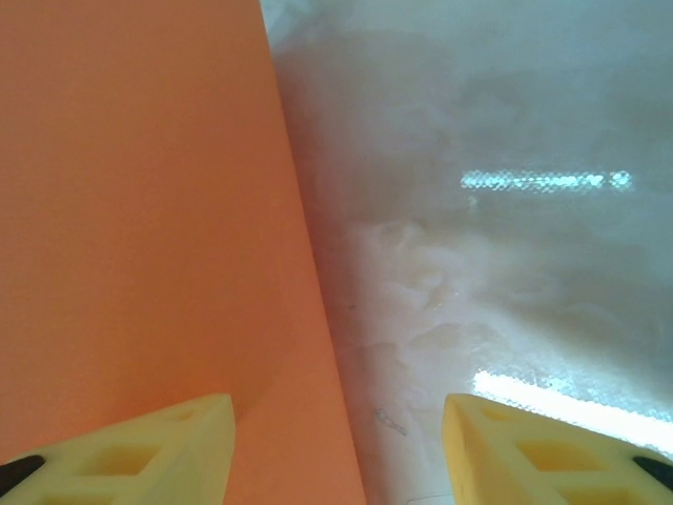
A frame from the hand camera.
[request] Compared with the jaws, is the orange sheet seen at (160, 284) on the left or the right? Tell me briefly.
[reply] Left, no doubt.
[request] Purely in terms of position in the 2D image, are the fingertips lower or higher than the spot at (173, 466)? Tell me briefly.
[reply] The fingertips are higher in the 2D image.
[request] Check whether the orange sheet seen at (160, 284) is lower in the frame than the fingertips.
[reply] No.
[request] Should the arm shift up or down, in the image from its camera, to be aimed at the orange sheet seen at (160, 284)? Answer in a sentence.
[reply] Move the hand up.
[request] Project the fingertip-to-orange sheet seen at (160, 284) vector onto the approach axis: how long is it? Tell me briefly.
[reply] Roughly 0.9 cm.
